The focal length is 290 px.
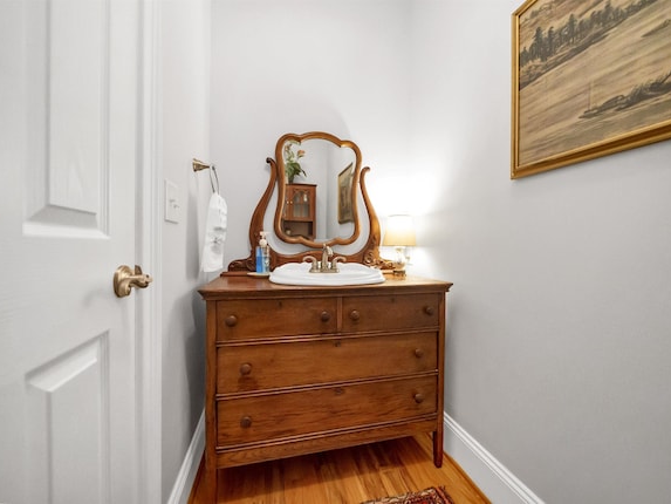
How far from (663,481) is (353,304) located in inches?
38.8

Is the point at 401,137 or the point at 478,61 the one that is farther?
the point at 401,137

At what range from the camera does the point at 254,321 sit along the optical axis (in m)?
1.16

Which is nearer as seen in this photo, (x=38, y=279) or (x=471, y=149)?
(x=38, y=279)

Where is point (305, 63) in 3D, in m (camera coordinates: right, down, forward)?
(-0.19, -1.17, 1.82)

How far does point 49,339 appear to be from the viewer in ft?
1.44

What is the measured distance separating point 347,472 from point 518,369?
89cm

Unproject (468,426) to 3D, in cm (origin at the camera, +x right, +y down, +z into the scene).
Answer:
(63, 82, 137)

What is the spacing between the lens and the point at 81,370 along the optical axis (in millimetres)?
531

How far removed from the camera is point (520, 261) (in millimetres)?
1116

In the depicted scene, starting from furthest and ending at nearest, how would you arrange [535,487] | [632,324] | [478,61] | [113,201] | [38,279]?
[478,61], [535,487], [632,324], [113,201], [38,279]

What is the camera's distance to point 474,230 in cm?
136

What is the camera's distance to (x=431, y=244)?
169cm

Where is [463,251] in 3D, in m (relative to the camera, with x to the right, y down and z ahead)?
(0.64, 0.00, 1.44)

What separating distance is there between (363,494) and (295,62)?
7.50 ft

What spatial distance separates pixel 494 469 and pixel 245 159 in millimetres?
1950

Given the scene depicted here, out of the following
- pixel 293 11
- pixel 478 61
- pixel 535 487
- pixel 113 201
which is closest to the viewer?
pixel 113 201

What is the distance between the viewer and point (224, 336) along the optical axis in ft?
3.72

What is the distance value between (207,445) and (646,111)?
1.74 m

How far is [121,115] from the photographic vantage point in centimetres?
67

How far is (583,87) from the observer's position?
0.87 meters

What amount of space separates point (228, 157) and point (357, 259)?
0.99 metres

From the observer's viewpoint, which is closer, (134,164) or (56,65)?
(56,65)
